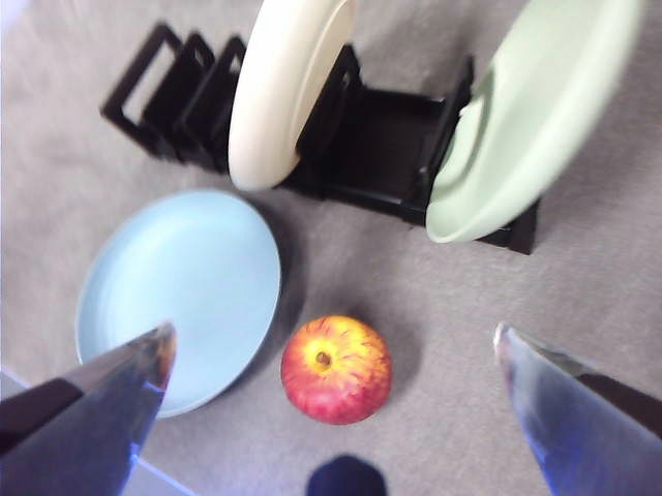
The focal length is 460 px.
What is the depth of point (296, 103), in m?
0.299
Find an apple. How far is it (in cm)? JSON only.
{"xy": [336, 368], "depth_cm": 29.4}
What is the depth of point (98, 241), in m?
0.484
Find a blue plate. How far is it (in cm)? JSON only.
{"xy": [177, 295], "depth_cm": 42.5}
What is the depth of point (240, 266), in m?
0.414
